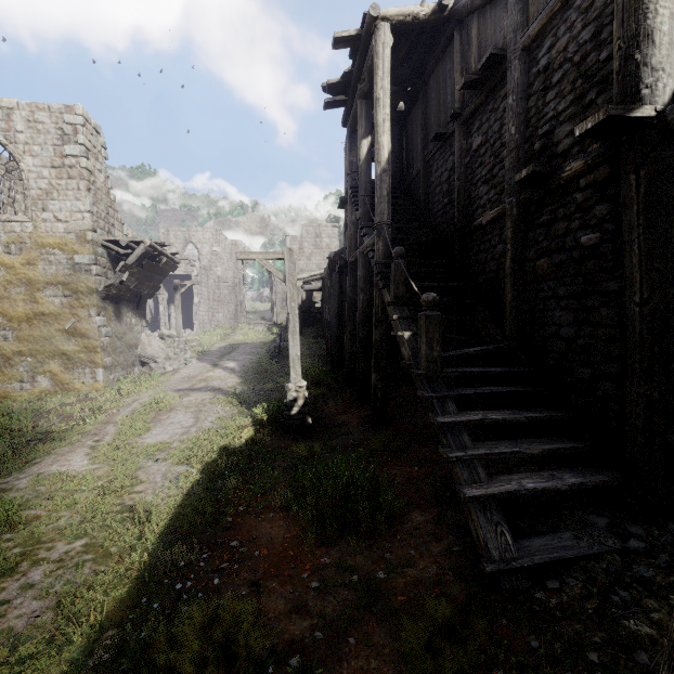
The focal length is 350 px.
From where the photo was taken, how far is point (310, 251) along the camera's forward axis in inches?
1549

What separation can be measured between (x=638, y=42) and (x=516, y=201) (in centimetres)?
257

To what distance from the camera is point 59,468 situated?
7.18 metres

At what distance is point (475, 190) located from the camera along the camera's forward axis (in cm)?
839

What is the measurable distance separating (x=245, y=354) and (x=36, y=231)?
11031mm

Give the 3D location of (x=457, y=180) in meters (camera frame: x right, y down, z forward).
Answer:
(3.16, -4.09, 9.05)

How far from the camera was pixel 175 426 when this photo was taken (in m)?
9.48

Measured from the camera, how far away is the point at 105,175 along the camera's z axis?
51.4 ft

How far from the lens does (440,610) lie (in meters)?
3.31

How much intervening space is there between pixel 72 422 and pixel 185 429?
165 inches

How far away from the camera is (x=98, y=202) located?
48.5ft

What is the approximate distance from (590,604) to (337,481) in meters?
3.09

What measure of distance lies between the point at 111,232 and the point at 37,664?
54.9ft

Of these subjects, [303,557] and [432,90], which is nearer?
[303,557]

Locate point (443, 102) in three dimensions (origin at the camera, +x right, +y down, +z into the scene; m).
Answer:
(3.10, -6.80, 10.06)

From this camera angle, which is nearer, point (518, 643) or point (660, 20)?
point (518, 643)

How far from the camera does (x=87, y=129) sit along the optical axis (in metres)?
14.1

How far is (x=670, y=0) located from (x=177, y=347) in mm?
22527

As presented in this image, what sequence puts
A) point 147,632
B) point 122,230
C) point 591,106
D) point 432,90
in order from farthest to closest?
1. point 122,230
2. point 432,90
3. point 591,106
4. point 147,632

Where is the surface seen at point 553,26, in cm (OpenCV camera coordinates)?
(364, -521, 582)

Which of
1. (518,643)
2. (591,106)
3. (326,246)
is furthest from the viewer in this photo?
(326,246)

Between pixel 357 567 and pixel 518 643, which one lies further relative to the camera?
pixel 357 567

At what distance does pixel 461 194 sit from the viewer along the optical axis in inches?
352
